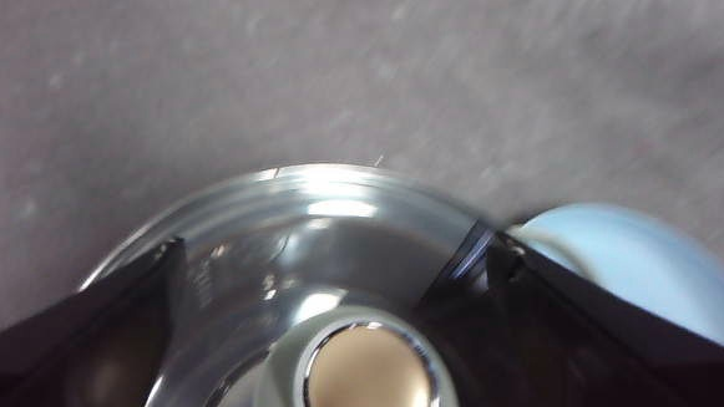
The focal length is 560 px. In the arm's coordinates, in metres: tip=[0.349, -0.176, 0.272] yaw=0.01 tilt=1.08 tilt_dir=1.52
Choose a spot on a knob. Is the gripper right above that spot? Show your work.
Knob: pixel (366, 387)
Spot straight below the gripper: (318, 350)
Error right in the image ≈ 0.014 m
Error up in the image ≈ -0.011 m
Image right, in the arm's axes = (cos(yaw), sin(yaw)) = (cos(0.01), sin(0.01)) = (1.000, 0.010)
Image up, in the arm's axes = (-sin(yaw), cos(yaw)) = (-0.010, 1.000)
Move = error right × image right + error up × image up = 0.014 × (1.000, 0.010) + (-0.011) × (-0.010, 1.000) = (0.014, -0.011) m
New position = tip + move = (0.349, -0.176) + (0.014, -0.011) = (0.363, -0.187) m
Distance to move = √(0.014² + (-0.011)²) = 0.018 m
Lined up (within 0.02 m)? 0.018 < 0.02, so yes
